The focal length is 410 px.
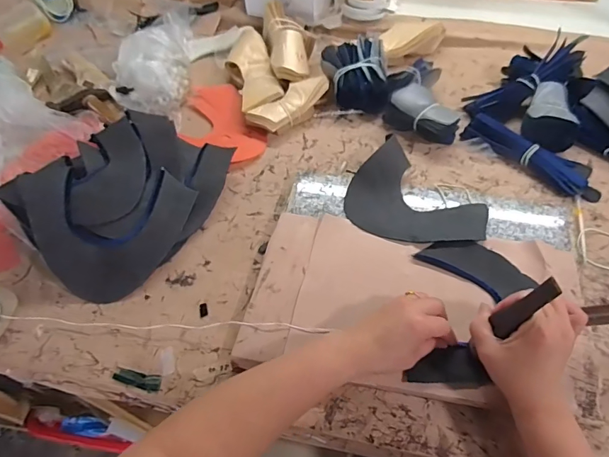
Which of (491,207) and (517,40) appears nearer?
(491,207)

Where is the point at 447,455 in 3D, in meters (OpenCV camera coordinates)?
(0.146, 0.232, 0.396)

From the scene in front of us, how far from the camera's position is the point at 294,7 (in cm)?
84.3

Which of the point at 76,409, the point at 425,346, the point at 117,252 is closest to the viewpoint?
the point at 425,346

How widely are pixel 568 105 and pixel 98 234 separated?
70.2 cm

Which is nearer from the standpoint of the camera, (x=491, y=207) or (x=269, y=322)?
(x=269, y=322)

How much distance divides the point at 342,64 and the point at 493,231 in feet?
1.235

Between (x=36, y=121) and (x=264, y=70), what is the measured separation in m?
0.367

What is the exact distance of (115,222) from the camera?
561 mm

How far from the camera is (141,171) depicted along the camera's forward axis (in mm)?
608

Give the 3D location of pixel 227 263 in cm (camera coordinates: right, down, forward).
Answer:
(-10.0, 4.8, 56.5)

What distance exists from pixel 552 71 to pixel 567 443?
0.593 meters

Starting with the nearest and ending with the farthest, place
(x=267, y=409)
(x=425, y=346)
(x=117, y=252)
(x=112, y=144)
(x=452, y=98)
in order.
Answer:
(x=267, y=409) < (x=425, y=346) < (x=117, y=252) < (x=112, y=144) < (x=452, y=98)

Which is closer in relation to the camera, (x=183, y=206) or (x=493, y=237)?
(x=493, y=237)

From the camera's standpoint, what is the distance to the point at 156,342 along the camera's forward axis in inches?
19.87

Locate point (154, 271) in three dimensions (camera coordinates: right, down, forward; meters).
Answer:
(-0.190, 0.057, 0.558)

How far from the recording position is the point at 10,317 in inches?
21.09

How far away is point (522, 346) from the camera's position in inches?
14.05

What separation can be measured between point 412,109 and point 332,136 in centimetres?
13.7

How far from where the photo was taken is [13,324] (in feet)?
1.738

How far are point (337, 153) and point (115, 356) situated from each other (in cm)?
42.3

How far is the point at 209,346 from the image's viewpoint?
49.5 centimetres

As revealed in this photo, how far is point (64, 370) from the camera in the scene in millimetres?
495
